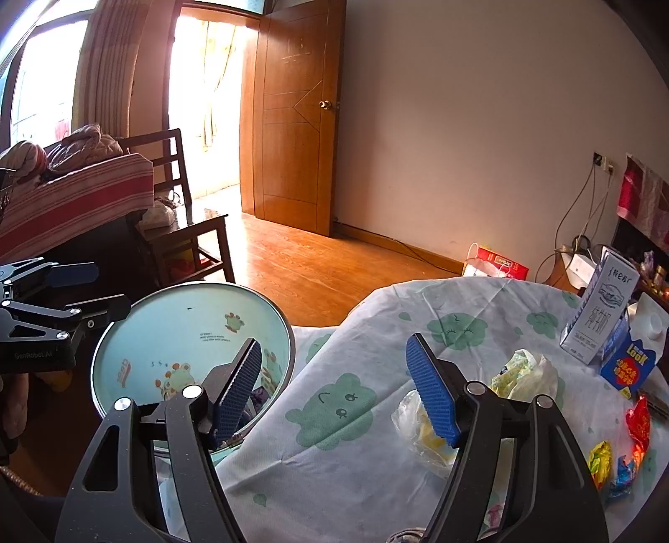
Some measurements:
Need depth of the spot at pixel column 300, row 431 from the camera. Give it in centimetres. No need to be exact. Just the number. 14
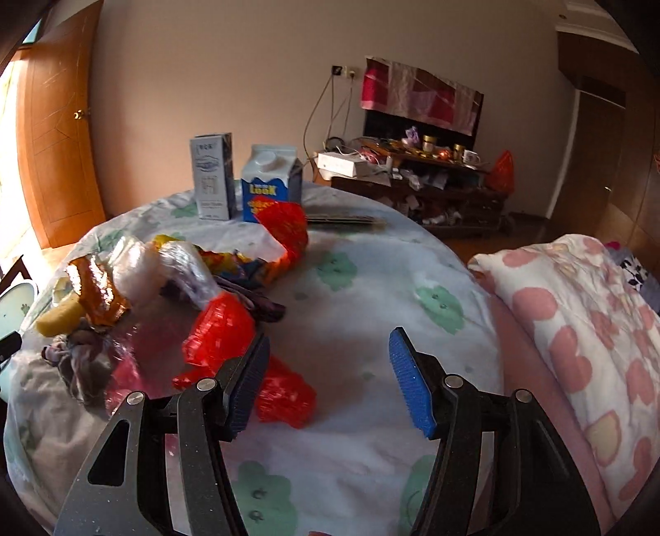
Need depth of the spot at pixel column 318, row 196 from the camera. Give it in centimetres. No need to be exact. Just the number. 44
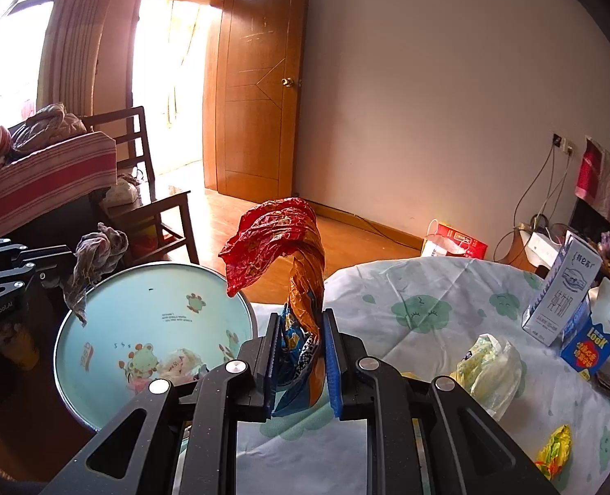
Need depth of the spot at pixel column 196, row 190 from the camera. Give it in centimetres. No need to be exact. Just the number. 231
